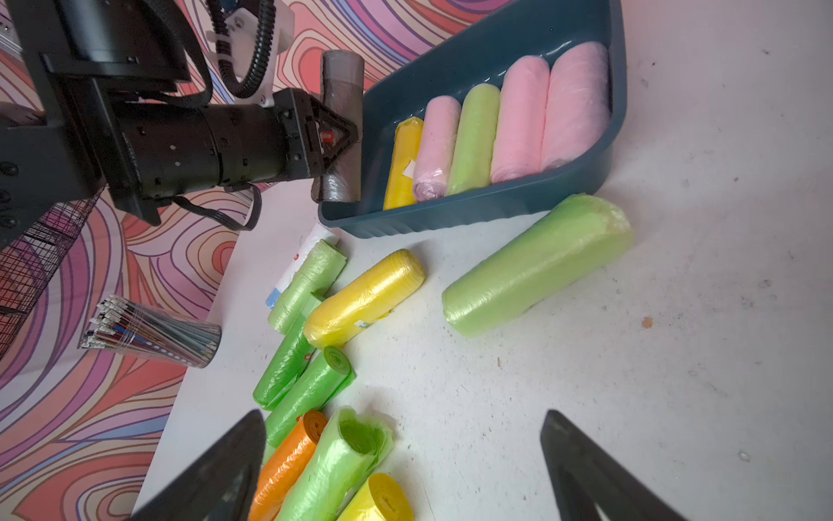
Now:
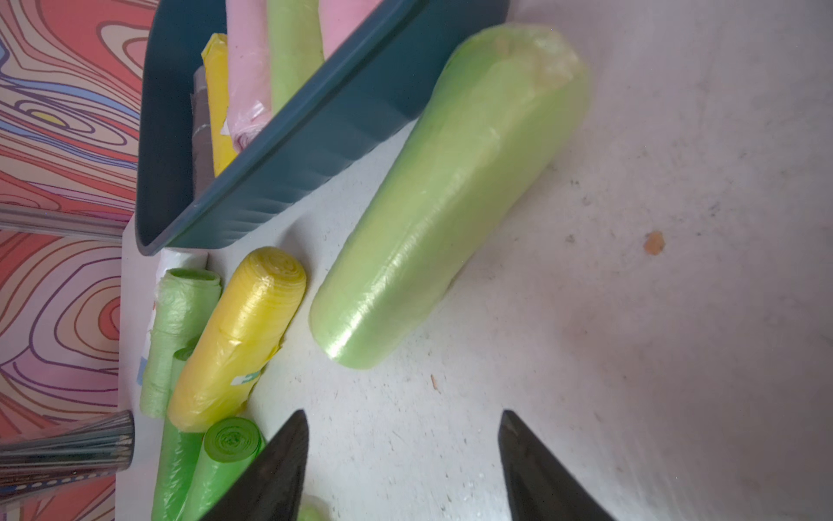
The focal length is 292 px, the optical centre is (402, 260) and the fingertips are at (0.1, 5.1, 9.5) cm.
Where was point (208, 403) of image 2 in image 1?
[335, 329]
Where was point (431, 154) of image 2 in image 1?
[546, 239]
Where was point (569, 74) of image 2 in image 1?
[623, 230]
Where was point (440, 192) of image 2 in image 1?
[546, 258]
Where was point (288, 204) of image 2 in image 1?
[429, 230]
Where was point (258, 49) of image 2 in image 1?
[444, 139]
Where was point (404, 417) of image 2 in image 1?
[472, 377]
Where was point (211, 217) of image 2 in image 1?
[380, 221]
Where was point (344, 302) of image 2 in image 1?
[473, 292]
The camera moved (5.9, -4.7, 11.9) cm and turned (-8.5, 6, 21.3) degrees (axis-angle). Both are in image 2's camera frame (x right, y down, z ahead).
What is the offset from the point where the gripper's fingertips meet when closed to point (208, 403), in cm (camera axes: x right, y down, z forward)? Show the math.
Same point in image 1: (335, 329)
Lens distortion: small
Without the rotation = (335, 329) rotated by (8.5, -6, -21.3) degrees = (327, 312)
Parallax in x = 327 - 208 = 119 px
Pixels from centre = 327 - 402 = -75 px
Depth = (focal length * move right - pixels from centre * move ahead) / parallax = (292 * 5.9 - (-75) * 11.9) / 119 = (1722.8 - (-892.5)) / 119 = 2615.3 / 119 = 22.0 cm
Right of the camera ~ -14.6 cm
Down from the camera ~ 10.0 cm
Offset = (right, down, depth) - fingertips = (-14.6, 10.0, 22.0) - (0.1, 5.1, 9.5) = (-14.7, 4.9, 12.5) cm
Would the fingertips close on that exact spot? no
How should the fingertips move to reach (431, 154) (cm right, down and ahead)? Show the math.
Same point in image 1: (546, 239)
Lens distortion: small
Without the rotation = (546, 239) rotated by (8.5, -6, -21.3) degrees = (490, 152)
Parallax in x = 490 - 431 = 59 px
Pixels from centre = 490 - 402 = 88 px
Depth = (focal length * move right - pixels from centre * move ahead) / parallax = (292 * 5.9 - 88 * 11.9) / 59 = (1722.8 - 1047.2) / 59 = 675.6 / 59 = 11.5 cm
Right of the camera ~ 1.2 cm
Down from the camera ~ -3.8 cm
Offset = (right, down, depth) - fingertips = (1.2, -3.8, 11.5) - (0.1, 5.1, 9.5) = (1.1, -8.9, 2.0) cm
Would the fingertips close on that exact spot? no
